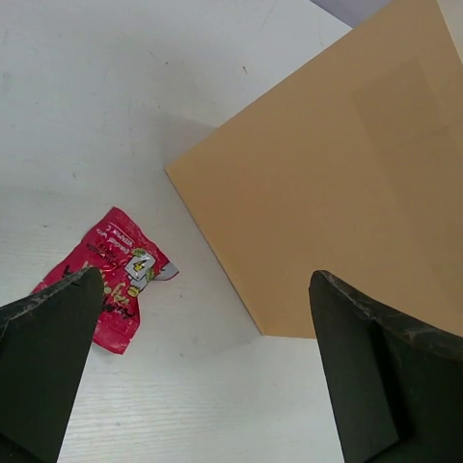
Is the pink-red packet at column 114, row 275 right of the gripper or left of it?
left
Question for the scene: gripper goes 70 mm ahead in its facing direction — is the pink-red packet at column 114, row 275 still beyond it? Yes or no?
yes
